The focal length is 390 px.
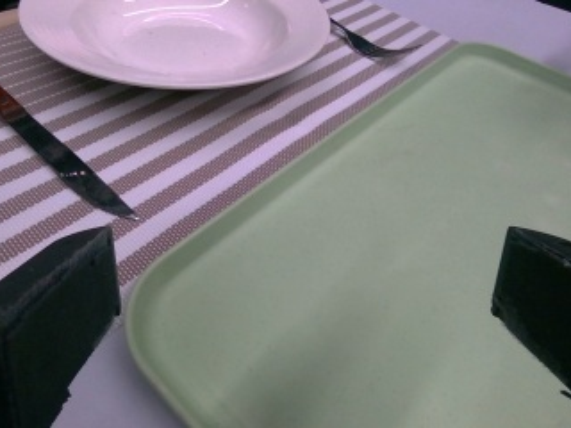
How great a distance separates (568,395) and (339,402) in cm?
9.7

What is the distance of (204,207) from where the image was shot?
202mm

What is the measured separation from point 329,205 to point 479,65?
232mm

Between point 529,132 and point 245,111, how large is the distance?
205mm

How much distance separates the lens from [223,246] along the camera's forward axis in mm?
185

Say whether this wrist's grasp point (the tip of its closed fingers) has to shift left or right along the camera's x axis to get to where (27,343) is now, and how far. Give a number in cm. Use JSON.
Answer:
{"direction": "left", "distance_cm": 4.3}

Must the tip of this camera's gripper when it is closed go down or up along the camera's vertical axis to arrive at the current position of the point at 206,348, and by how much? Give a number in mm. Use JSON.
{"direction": "down", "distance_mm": 46}

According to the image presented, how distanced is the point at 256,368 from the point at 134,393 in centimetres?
4.6

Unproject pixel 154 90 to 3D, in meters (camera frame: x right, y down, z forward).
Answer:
(-0.090, -0.085, 0.262)

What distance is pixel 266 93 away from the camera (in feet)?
0.908

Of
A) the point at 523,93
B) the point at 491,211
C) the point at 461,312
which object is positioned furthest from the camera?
the point at 523,93

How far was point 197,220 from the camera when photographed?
0.645ft

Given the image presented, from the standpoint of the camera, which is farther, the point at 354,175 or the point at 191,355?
the point at 354,175

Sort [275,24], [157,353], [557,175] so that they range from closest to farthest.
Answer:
[157,353]
[557,175]
[275,24]

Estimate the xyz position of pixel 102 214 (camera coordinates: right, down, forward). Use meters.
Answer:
(-0.092, 0.000, 0.191)

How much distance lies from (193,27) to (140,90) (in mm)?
84

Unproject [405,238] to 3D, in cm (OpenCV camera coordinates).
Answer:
(6.3, 1.3, 20.5)

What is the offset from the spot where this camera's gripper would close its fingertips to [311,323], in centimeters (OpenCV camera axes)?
(0.6, 4.0, 5.3)

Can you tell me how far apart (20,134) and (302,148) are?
0.164m

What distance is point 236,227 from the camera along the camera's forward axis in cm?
19.2

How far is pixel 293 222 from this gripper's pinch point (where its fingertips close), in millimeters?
87

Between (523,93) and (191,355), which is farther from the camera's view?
(523,93)

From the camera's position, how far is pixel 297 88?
0.286 metres

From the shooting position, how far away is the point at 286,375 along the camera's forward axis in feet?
0.497

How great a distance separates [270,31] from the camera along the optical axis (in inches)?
11.73

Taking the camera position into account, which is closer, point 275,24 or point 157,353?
point 157,353

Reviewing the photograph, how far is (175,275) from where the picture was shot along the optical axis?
170mm
